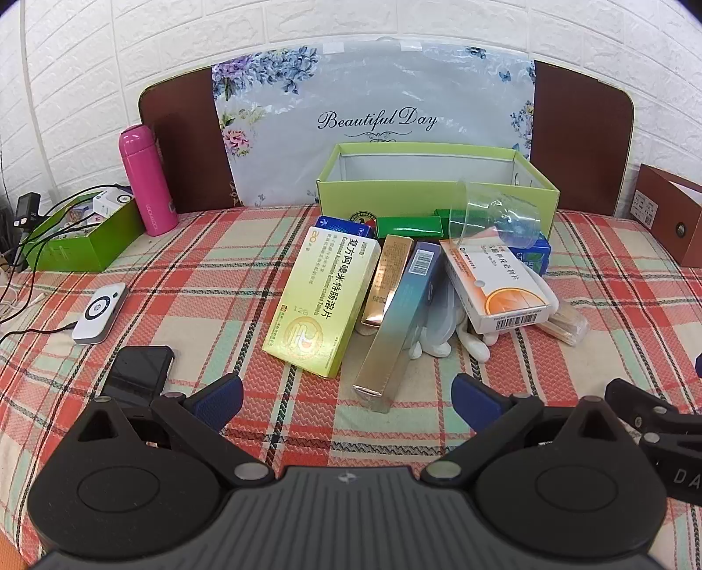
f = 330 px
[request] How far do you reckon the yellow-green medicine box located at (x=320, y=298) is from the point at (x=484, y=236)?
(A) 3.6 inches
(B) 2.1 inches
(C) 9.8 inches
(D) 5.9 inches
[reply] D
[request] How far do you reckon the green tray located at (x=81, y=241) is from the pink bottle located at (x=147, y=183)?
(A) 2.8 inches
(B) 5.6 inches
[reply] B
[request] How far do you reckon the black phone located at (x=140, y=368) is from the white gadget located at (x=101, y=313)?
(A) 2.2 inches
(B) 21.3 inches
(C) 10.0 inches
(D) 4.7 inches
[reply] D
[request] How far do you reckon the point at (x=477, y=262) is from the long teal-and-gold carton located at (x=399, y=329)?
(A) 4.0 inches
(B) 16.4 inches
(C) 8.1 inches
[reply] A
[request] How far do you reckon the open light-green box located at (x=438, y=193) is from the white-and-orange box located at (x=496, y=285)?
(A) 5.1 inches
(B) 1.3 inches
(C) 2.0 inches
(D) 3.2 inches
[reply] A
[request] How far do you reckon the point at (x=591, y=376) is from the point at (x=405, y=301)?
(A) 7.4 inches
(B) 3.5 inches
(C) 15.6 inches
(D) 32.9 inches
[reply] A
